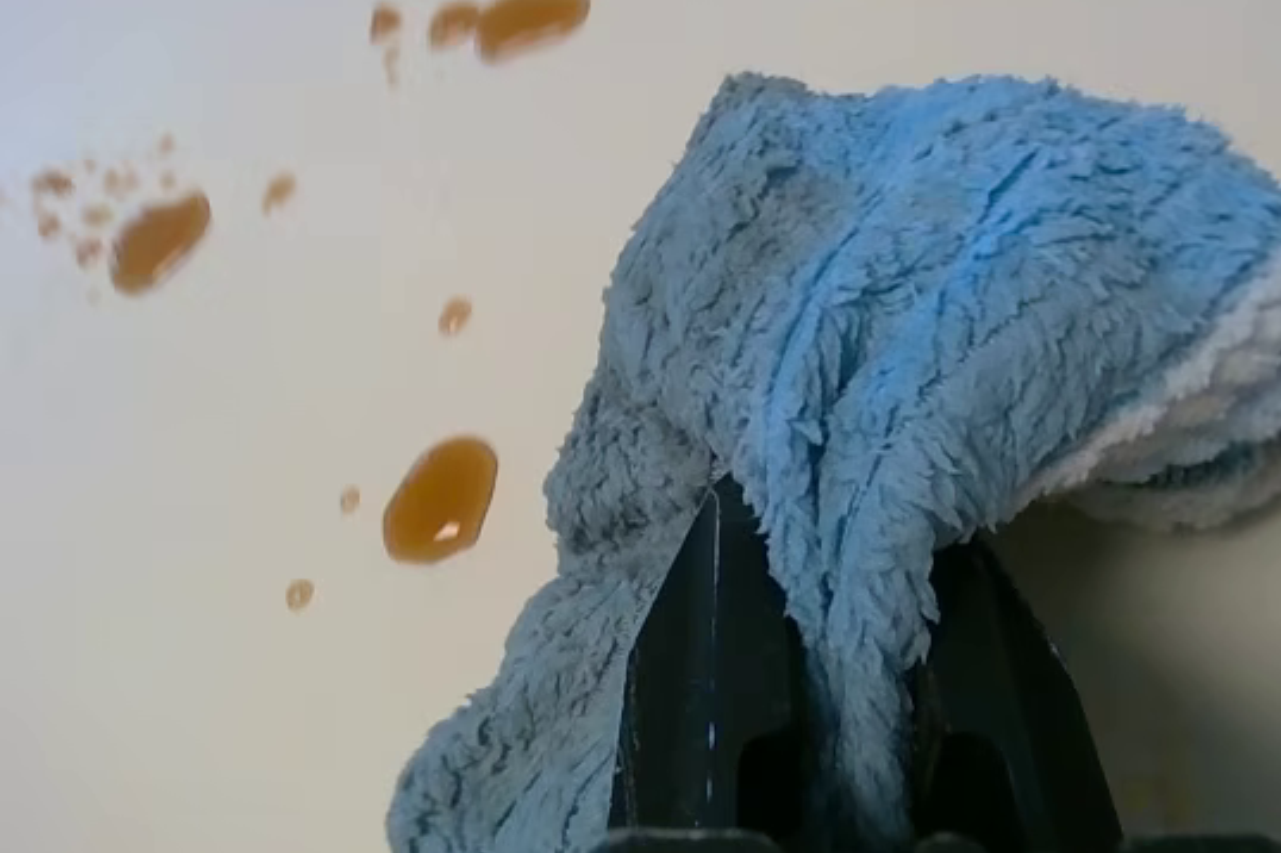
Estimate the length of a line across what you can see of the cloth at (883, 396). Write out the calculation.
Physical span ≈ 12.9 cm
Endpoints: (390, 840), (1191, 121)
Span in the image = sqrt((1191 - 390)^2 + (840 - 121)^2) = 1076 px
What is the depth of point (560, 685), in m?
0.120
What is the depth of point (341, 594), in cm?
19.0
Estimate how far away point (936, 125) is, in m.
0.111
